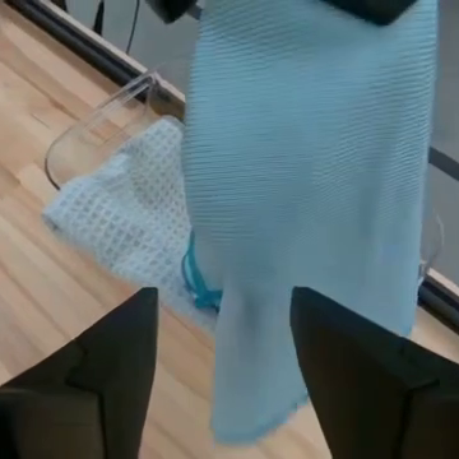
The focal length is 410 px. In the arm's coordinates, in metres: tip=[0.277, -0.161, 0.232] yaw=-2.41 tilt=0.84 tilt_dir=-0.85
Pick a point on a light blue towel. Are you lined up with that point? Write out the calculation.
Light blue towel: at (310, 100)
Where the gripper would land if it went straight down: (200, 397)
Error right in the image ≈ 0.021 m
Error up in the image ≈ 0.049 m
Image right, in the arm's axes = (cos(yaw), sin(yaw)) = (cos(-2.41), sin(-2.41)) = (-0.744, -0.668)
Image up, in the arm's axes = (-sin(yaw), cos(yaw)) = (0.668, -0.744)
Move = error right × image right + error up × image up = 0.021 × (-0.744, -0.668) + 0.049 × (0.668, -0.744) = (0.017, -0.050) m
Goal = tip + move = (0.277, -0.161) + (0.017, -0.050) = (0.294, -0.211) m
Length of the move = √(0.017² + (-0.050)²) = 0.053 m
Lined up (within 0.02 m)? 0.053 ≥ 0.02, so no
